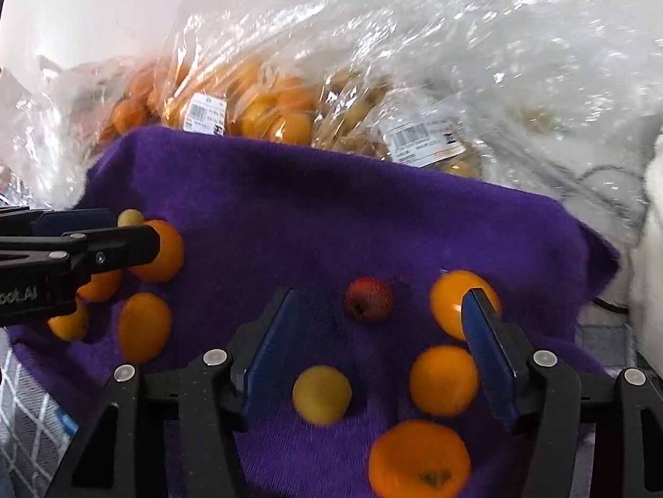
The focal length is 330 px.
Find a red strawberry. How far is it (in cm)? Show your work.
Location: (367, 299)
Edge pixels: (345, 292), (391, 308)
Apparent span = √((391 - 345)² + (308 - 292)²) = 49 px
Actual span ≈ 2.4 cm
Distance = focal length · actual span / apparent span = 330 · 2.4 / 49 = 16.2 cm
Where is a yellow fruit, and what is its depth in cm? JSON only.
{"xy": [321, 395], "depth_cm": 12.4}
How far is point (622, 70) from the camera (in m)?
0.18
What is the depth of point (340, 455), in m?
0.12
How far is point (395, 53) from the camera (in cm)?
22.1
